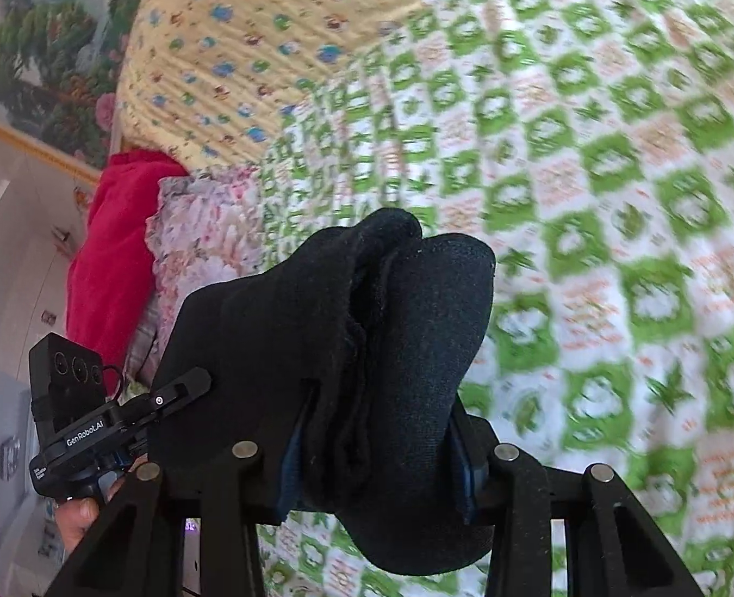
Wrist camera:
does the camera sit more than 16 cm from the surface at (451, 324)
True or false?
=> False
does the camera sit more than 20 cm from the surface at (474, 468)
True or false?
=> False
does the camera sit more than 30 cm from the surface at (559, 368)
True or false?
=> False
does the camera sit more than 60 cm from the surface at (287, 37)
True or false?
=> False
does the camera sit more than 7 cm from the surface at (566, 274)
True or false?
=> True
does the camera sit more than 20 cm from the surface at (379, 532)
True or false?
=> False
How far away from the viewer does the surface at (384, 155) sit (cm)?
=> About 32.6 cm
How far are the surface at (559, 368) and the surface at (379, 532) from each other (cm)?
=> About 12.6 cm
